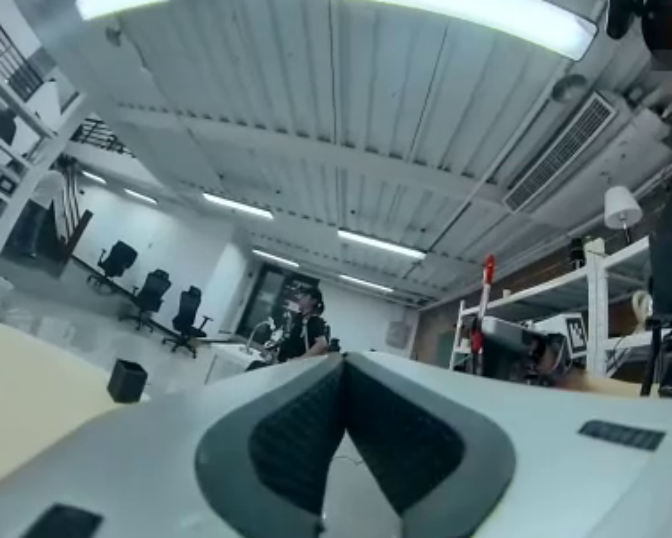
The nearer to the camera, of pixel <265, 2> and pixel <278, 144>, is pixel <265, 2>.
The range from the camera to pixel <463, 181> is 2.3 m.
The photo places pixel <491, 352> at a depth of 0.3 m.
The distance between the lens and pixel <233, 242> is 5.2 m.
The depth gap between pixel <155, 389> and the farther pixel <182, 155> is 0.8 m.
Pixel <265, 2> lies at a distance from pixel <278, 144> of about 1.4 m.
